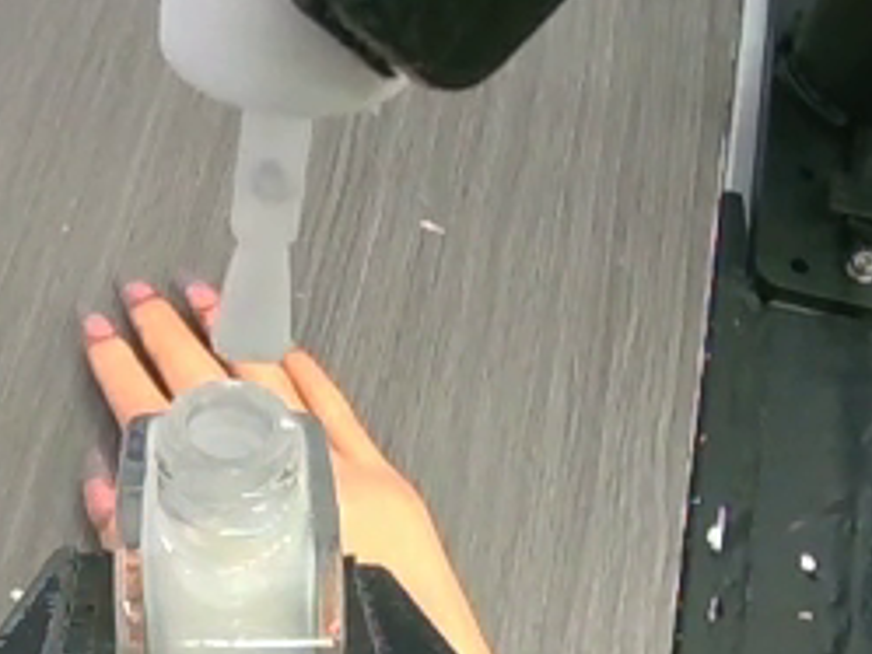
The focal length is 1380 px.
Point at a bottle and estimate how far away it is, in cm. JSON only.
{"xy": [229, 522], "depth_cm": 11.8}
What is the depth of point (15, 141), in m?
0.476
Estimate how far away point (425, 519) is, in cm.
39.4
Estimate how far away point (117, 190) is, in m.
0.469
